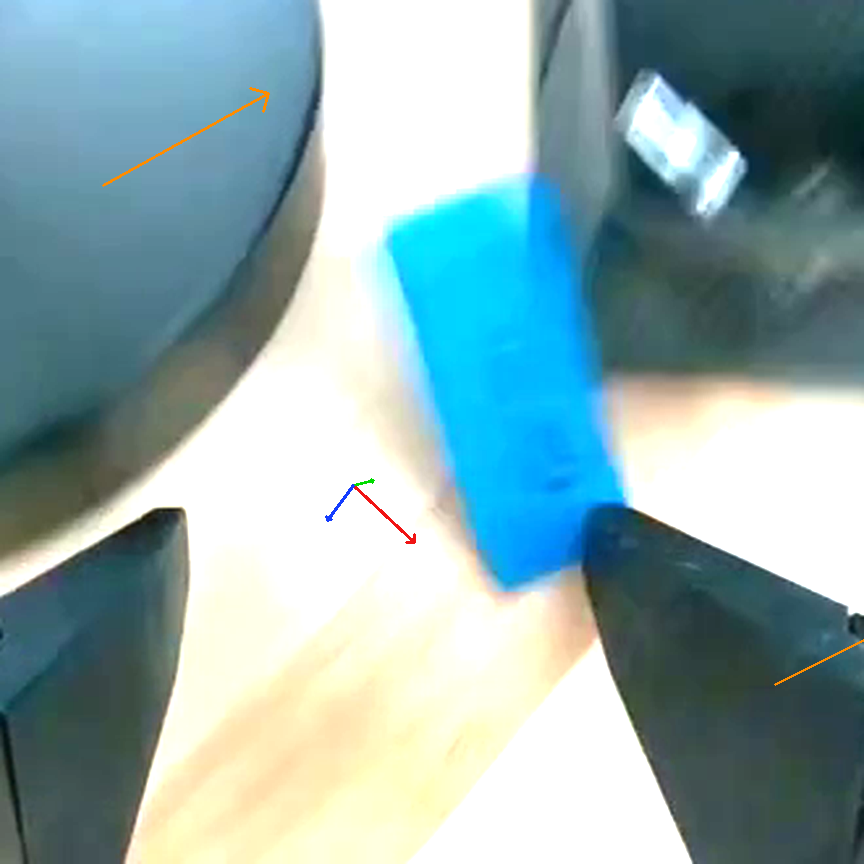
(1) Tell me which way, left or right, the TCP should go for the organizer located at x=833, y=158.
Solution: Right.
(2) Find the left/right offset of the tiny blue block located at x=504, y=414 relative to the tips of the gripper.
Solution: 1.3cm to the right.
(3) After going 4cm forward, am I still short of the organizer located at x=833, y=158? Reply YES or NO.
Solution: NO.
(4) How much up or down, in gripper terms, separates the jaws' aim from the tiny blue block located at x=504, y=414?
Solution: 1.8cm up.
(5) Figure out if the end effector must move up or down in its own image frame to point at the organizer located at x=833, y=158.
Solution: Up.
